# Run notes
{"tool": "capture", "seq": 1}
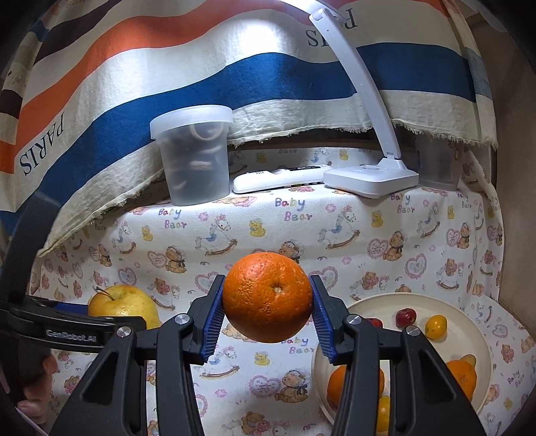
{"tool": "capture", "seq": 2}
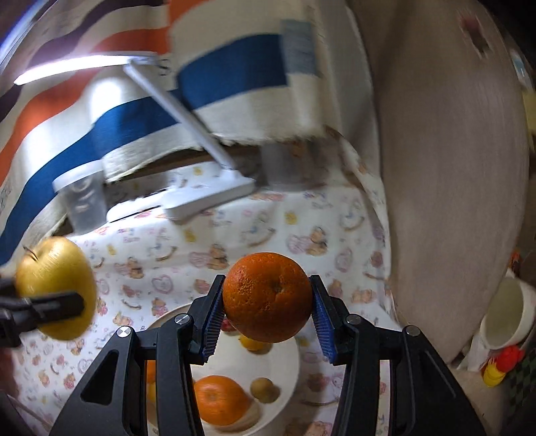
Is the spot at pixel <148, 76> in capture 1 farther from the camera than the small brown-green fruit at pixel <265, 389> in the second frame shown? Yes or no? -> yes
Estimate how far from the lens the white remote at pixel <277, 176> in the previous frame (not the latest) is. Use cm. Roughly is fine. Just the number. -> 25
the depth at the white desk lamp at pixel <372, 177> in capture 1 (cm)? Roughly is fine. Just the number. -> 19
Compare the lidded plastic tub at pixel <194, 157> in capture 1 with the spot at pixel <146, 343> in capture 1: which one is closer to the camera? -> spot at pixel <146, 343> in capture 1
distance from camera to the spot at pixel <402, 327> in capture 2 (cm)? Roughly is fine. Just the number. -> 21
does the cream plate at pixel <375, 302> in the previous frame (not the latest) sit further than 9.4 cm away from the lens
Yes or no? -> yes
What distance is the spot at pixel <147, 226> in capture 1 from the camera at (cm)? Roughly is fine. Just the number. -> 21
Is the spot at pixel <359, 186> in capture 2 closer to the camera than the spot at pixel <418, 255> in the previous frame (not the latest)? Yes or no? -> no
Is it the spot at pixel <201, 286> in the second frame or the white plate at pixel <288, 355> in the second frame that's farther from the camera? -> spot at pixel <201, 286> in the second frame
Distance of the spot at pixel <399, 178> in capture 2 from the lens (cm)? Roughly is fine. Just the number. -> 21
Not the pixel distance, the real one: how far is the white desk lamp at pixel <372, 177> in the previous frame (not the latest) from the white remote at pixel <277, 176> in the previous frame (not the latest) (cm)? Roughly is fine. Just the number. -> 12
